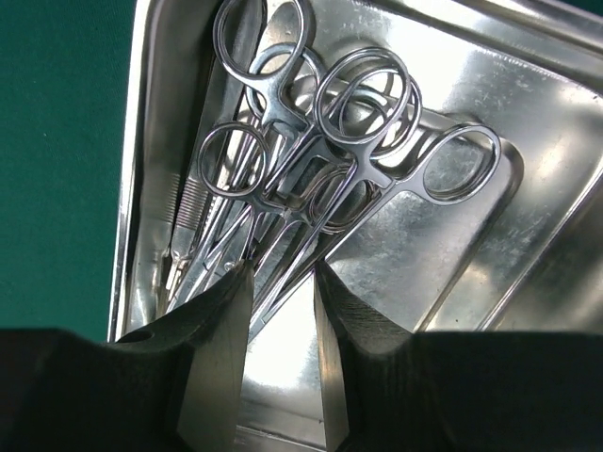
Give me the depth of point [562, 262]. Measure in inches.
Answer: 5.7 inches
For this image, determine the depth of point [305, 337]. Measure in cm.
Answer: 17.7 centimetres
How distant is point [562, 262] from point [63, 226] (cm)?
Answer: 20.7 centimetres
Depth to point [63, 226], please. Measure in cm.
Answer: 15.6 centimetres
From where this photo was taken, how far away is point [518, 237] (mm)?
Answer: 145 millimetres
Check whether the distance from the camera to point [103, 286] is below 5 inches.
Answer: no
